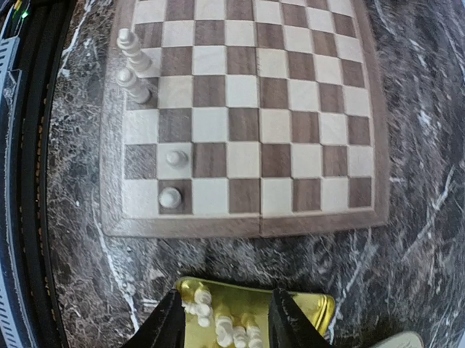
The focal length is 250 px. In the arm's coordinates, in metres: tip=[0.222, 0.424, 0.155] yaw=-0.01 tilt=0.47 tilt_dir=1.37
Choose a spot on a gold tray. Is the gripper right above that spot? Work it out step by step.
Gold tray: at (243, 300)
Spot straight below the gripper: (214, 236)
Error right in the image ≈ 0.030 m
Error up in the image ≈ -0.076 m
Image right, in the arm's axes = (cos(yaw), sin(yaw)) = (cos(-0.01), sin(-0.01)) = (1.000, -0.010)
Image up, in the arm's axes = (-sin(yaw), cos(yaw)) = (0.010, 1.000)
Move = error right * image right + error up * image up = 0.030 * (1.000, -0.010) + (-0.076) * (0.010, 1.000) = (0.029, -0.076) m
New position = tip + move = (0.222, 0.424) + (0.029, -0.076) = (0.251, 0.348) m
Length of the move = sqrt(0.029^2 + (-0.076)^2) = 0.081 m
Lined up (within 0.02 m)? 0.081 >= 0.02, so no
